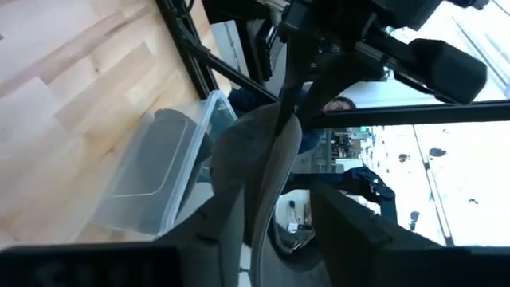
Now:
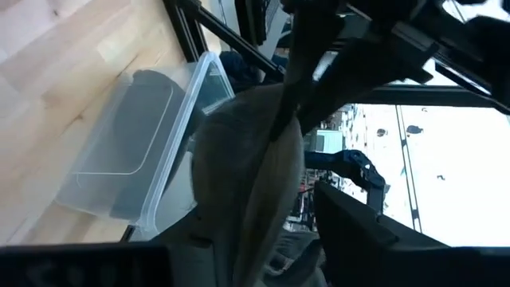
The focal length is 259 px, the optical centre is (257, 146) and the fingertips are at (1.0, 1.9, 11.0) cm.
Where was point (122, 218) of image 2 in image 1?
[146, 231]
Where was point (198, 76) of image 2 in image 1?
[208, 109]
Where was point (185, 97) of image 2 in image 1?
[197, 127]
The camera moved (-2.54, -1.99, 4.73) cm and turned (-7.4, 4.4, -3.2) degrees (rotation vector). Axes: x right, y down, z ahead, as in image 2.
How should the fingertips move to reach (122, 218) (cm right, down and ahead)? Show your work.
In image 1: (146, 231)
Lens distortion: small
Corrected for the turn = (146, 231) rotated by (7.4, -4.4, 3.2) degrees = (122, 191)
Parallax in y = 191 - 218 = -27 px
Pixels from centre = 191 - 146 = 45 px
Depth = (focal length * move down - pixels from centre * move ahead) / parallax = (259 * (-1.99) - 45 * 4.73) / (-27) = (-515.41 - 212.85) / (-27) = -728.26 / (-27) = 27.0 cm
Right of the camera ~ -14.2 cm
Down from the camera ~ 7.7 cm
From the fingertips = (right, down, depth) - fingertips = (-14.2, 7.7, 27.0) - (1.0, 1.9, 11.0) = (-15.2, 5.8, 16.0) cm
Between the fingers? no
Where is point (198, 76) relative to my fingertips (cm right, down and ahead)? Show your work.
In image 1: (208, 109)
Lens distortion: small
Corrected for the turn = (208, 109) rotated by (7.4, -4.4, 3.2) degrees = (189, 70)
Parallax in x = 189 - 198 = -9 px, too small to triangulate
Estimated depth ~ 31.7 cm
Right of the camera = (x - centre x) * depth / focal length = (198 - 257) * 31.7 / 259 = -7.2 cm
Down from the camera = (y - centre y) * depth / focal length = (76 - 146) * 31.7 / 259 = -8.6 cm
From the fingertips = (right, down, depth) - fingertips = (-7.2, -8.6, 31.7) - (1.0, 1.9, 11.0) = (-8.2, -10.5, 20.7) cm
Between the fingers? no
